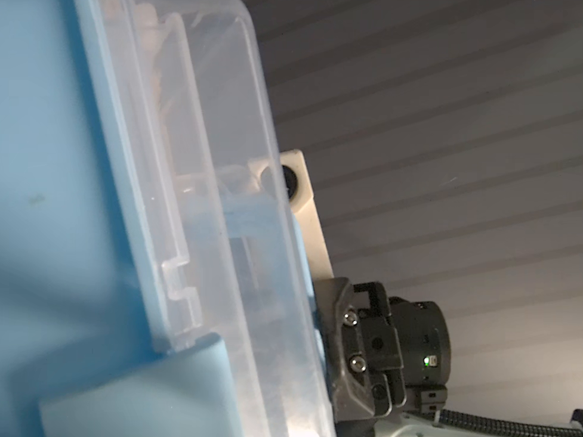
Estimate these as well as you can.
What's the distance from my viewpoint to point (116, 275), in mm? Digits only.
91
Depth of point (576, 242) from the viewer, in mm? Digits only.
668
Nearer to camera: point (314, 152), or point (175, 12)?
point (175, 12)
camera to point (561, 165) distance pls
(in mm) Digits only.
669
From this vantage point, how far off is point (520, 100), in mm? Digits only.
671
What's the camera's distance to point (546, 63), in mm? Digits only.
670
